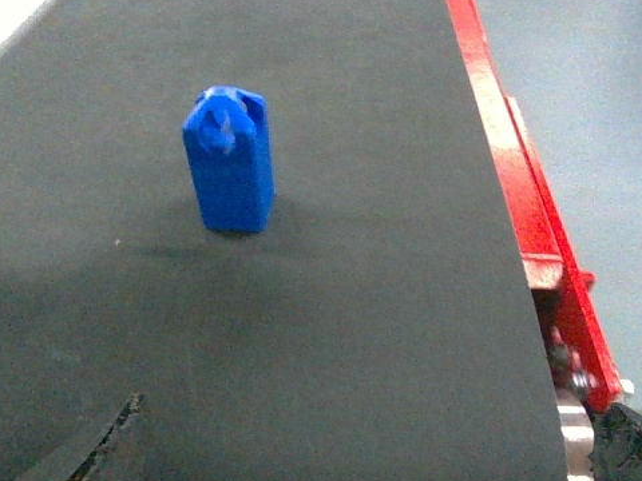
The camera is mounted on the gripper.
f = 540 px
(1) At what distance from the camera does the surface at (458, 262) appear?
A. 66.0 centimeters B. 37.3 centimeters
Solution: B.
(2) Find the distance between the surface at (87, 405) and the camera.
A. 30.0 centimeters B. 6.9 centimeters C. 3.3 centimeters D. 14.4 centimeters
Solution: A.
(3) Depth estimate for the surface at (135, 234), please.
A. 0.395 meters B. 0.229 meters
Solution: A.
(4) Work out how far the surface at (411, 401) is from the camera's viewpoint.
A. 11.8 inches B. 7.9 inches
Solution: A.
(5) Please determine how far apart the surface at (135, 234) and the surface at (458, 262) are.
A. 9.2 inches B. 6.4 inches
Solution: A.
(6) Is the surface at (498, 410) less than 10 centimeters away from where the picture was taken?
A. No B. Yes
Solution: A.
